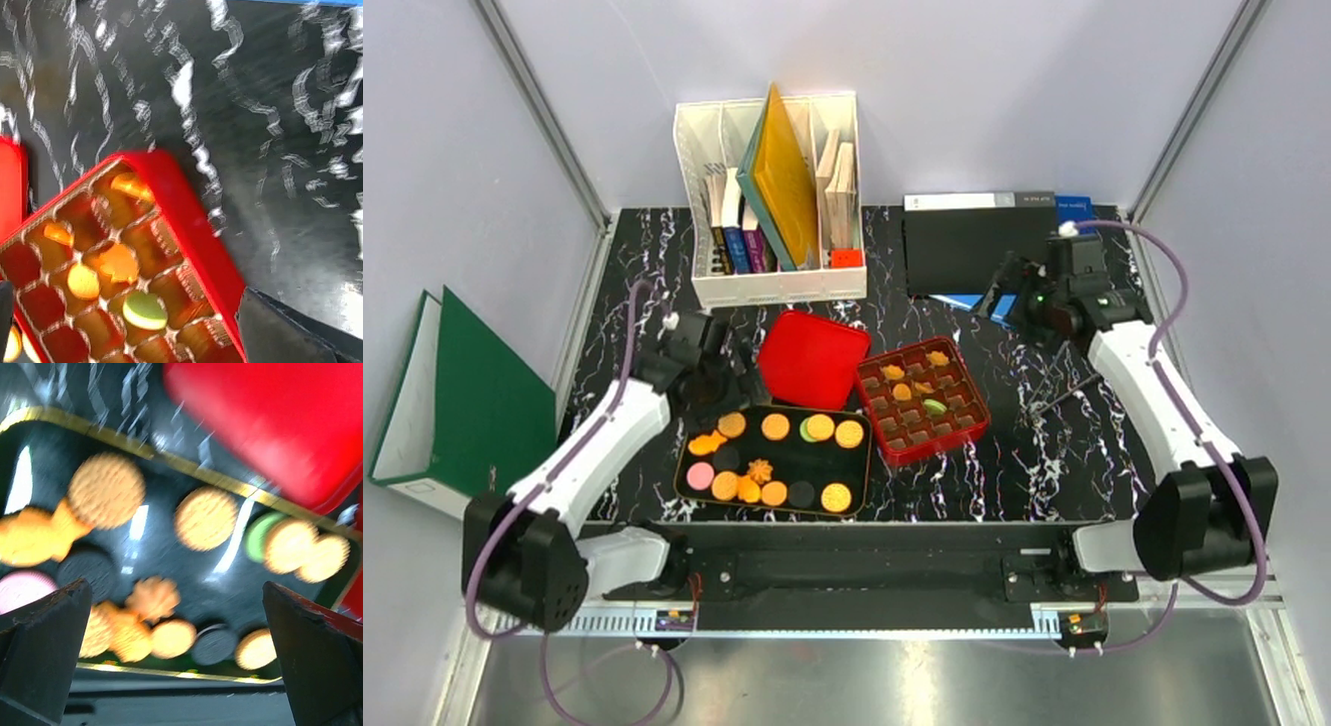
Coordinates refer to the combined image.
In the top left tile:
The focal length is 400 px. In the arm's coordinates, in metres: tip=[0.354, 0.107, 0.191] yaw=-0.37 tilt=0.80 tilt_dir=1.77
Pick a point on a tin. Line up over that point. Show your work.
Tin: at (199, 231)
Going straight down, the gripper lands at: (238, 220)
Offset right in the picture ≈ -0.023 m
Offset up in the picture ≈ -0.006 m
Picture right, in the arm's axes = (cos(yaw), sin(yaw)) = (cos(-0.37), sin(-0.37)) = (0.932, -0.362)
Picture up, in the arm's axes = (-sin(yaw), cos(yaw)) = (0.362, 0.932)
Move = offset right × picture right + offset up × picture up = -0.023 × (0.932, -0.362) + (-0.006) × (0.362, 0.932) = (-0.024, 0.003) m
Goal = tip + move = (0.354, 0.107) + (-0.024, 0.003) = (0.330, 0.110) m
Length of the move = √((-0.024)² + 0.003²) = 0.024 m
Already lined up (within 0.02 m)? 0.024 ≥ 0.02, so no
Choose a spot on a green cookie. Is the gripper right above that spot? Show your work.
Green cookie: at (145, 309)
Going straight down, the gripper lands at: (238, 220)
Offset right in the picture ≈ -0.060 m
Offset up in the picture ≈ -0.070 m
Picture right, in the arm's axes = (cos(yaw), sin(yaw)) = (cos(-0.37), sin(-0.37)) = (0.932, -0.362)
Picture up, in the arm's axes = (-sin(yaw), cos(yaw)) = (0.362, 0.932)
Move = offset right × picture right + offset up × picture up = -0.060 × (0.932, -0.362) + (-0.070) × (0.362, 0.932) = (-0.081, -0.044) m
Goal = tip + move = (0.354, 0.107) + (-0.081, -0.044) = (0.273, 0.063) m
Length of the move = √((-0.081)² + (-0.044)²) = 0.092 m
Lined up (within 0.02 m)? 0.092 ≥ 0.02, so no
